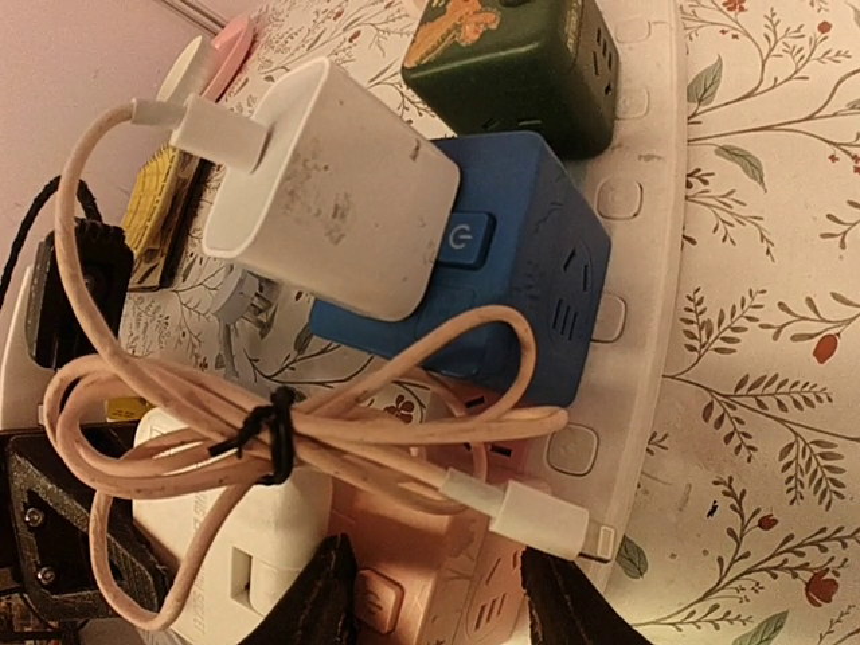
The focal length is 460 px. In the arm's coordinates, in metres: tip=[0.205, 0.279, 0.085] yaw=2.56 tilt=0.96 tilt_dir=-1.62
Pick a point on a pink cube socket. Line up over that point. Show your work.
Pink cube socket: at (444, 578)
Going straight down, the gripper lands at: (438, 554)
Gap right in the picture ≈ 0.006 m
Gap up in the picture ≈ -0.004 m
Picture right, in the arm's axes = (cos(yaw), sin(yaw)) = (cos(2.56), sin(2.56)) = (-0.836, 0.549)
Picture up, in the arm's axes = (-sin(yaw), cos(yaw)) = (-0.549, -0.836)
Move = gap right × picture right + gap up × picture up = 0.006 × (-0.836, 0.549) + (-0.004) × (-0.549, -0.836) = (-0.003, 0.007) m
Target = tip + move = (0.205, 0.279) + (-0.003, 0.007) = (0.202, 0.286) m
Distance to move = √((-0.003)² + 0.007²) = 0.008 m
Lined up before the move (within 0.02 m)? 0.008 < 0.02, so yes
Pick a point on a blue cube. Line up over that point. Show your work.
Blue cube: at (504, 269)
Going straight down, the gripper lands at: (438, 554)
Gap right in the picture ≈ 0.025 m
Gap up in the picture ≈ 0.058 m
Picture right, in the arm's axes = (cos(yaw), sin(yaw)) = (cos(2.56), sin(2.56)) = (-0.836, 0.549)
Picture up, in the arm's axes = (-sin(yaw), cos(yaw)) = (-0.549, -0.836)
Move = gap right × picture right + gap up × picture up = 0.025 × (-0.836, 0.549) + 0.058 × (-0.549, -0.836) = (-0.053, -0.035) m
Target = tip + move = (0.205, 0.279) + (-0.053, -0.035) = (0.152, 0.244) m
Distance to move = √((-0.053)² + (-0.035)²) = 0.064 m
Lined up before the move (within 0.02 m)? 0.064 ≥ 0.02, so no
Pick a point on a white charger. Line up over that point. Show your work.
White charger: at (336, 188)
Going straight down, the gripper lands at: (438, 554)
Gap right in the picture ≈ 0.010 m (measured in the arm's xy plane; from this camera angle, the point appears left of the landing spot)
Gap up in the picture ≈ 0.067 m
Picture right, in the arm's axes = (cos(yaw), sin(yaw)) = (cos(2.56), sin(2.56)) = (-0.836, 0.549)
Picture up, in the arm's axes = (-sin(yaw), cos(yaw)) = (-0.549, -0.836)
Move = gap right × picture right + gap up × picture up = 0.010 × (-0.836, 0.549) + 0.067 × (-0.549, -0.836) = (-0.045, -0.051) m
Target = tip + move = (0.205, 0.279) + (-0.045, -0.051) = (0.160, 0.228) m
Distance to move = √((-0.045)² + (-0.051)²) = 0.068 m
Lined up before the move (within 0.02 m)? 0.068 ≥ 0.02, so no
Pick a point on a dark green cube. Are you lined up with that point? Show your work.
Dark green cube: at (519, 54)
Going straight down, the gripper lands at: (438, 554)
Gap right in the picture ≈ 0.036 m
Gap up in the picture ≈ 0.122 m
Picture right, in the arm's axes = (cos(yaw), sin(yaw)) = (cos(2.56), sin(2.56)) = (-0.836, 0.549)
Picture up, in the arm's axes = (-sin(yaw), cos(yaw)) = (-0.549, -0.836)
Move = gap right × picture right + gap up × picture up = 0.036 × (-0.836, 0.549) + 0.122 × (-0.549, -0.836) = (-0.097, -0.082) m
Target = tip + move = (0.205, 0.279) + (-0.097, -0.082) = (0.108, 0.197) m
Distance to move = √((-0.097)² + (-0.082)²) = 0.127 m
Lined up (within 0.02 m)? 0.127 ≥ 0.02, so no
